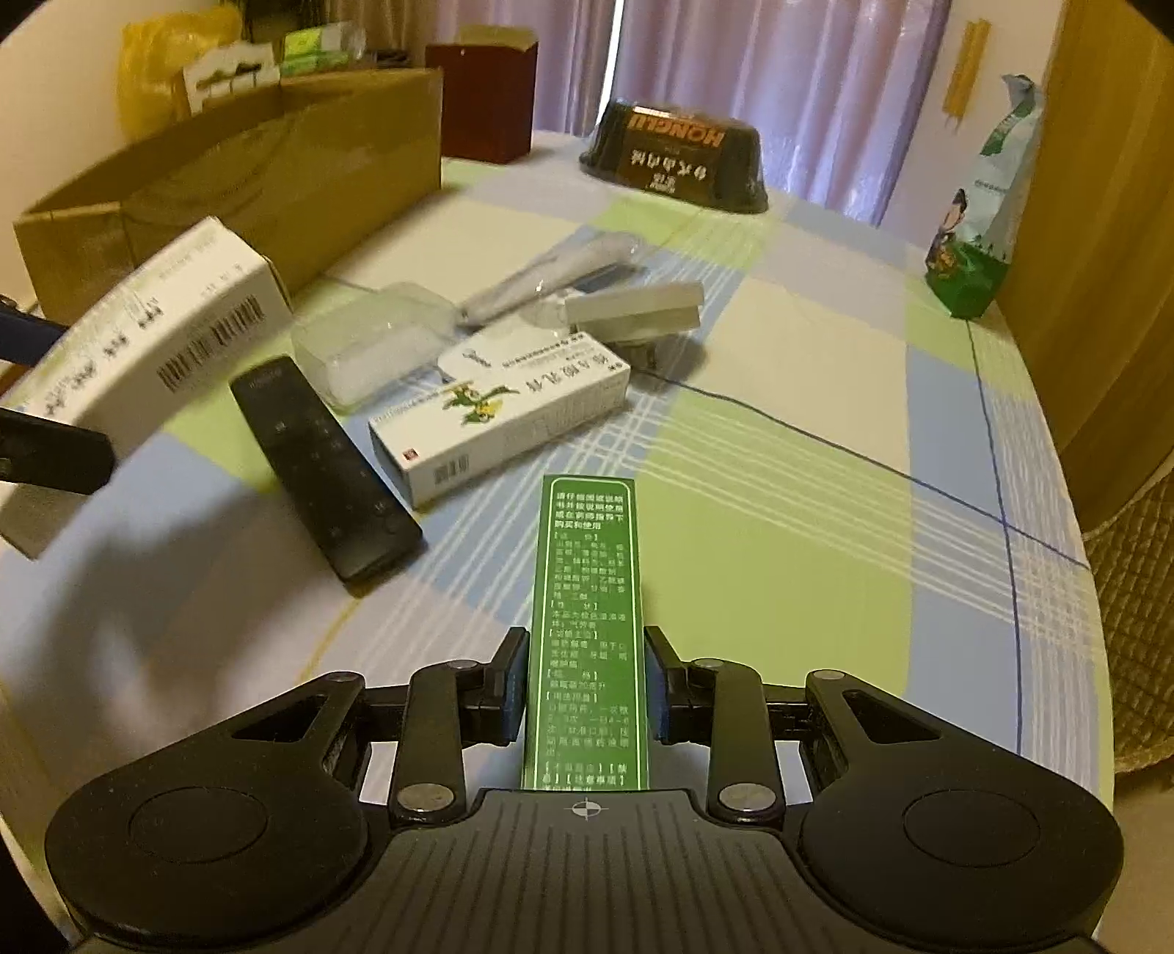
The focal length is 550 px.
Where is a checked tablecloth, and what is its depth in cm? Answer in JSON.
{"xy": [808, 551], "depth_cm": 24.1}
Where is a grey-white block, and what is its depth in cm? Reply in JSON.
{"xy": [632, 312], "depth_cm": 26.7}
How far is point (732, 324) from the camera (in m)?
0.35
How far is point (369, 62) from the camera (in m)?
0.98
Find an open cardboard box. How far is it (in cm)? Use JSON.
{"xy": [279, 169], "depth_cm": 26.2}
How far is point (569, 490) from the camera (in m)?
0.14
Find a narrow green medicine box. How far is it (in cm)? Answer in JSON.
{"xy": [588, 588], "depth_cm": 12.5}
